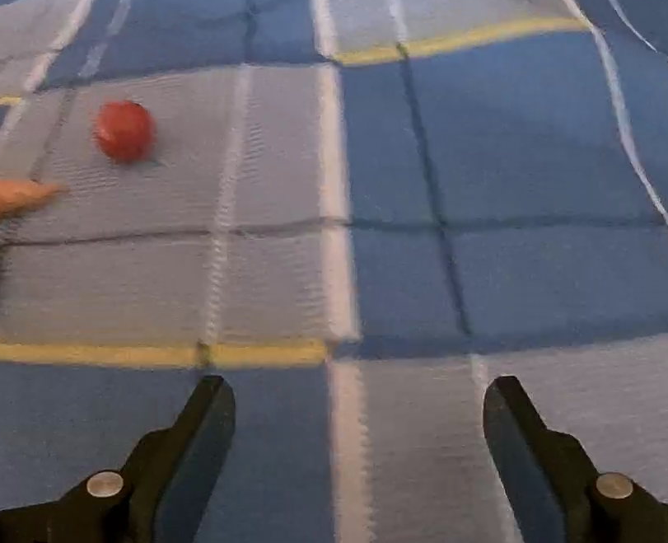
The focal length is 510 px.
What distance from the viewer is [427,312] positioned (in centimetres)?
14.9

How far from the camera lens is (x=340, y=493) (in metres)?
0.118

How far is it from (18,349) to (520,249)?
0.566ft

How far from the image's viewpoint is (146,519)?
6.7 cm

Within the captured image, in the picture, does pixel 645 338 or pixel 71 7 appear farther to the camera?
pixel 71 7

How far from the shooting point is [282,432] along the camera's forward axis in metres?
0.129

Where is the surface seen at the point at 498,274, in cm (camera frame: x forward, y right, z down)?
(15.7, 5.3, 0.1)

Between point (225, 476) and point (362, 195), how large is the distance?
0.105 metres

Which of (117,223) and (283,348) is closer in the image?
(283,348)

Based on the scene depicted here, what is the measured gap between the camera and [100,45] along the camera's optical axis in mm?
255

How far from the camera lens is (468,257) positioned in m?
0.161

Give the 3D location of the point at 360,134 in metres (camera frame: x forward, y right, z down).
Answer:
(0.198, 0.010, -0.055)

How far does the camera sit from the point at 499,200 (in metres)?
0.175

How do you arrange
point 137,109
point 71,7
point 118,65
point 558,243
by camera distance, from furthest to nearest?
point 71,7 > point 118,65 > point 137,109 > point 558,243

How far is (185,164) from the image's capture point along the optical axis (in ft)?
0.631

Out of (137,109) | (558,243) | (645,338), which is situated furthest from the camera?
(137,109)

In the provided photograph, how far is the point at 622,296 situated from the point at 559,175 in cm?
5.7

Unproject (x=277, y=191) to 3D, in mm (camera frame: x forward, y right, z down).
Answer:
(181, -21, -29)

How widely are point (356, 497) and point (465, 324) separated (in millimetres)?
60

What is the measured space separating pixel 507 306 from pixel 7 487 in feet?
0.530

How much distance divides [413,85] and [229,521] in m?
0.189

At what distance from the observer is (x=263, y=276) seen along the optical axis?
15.9 cm
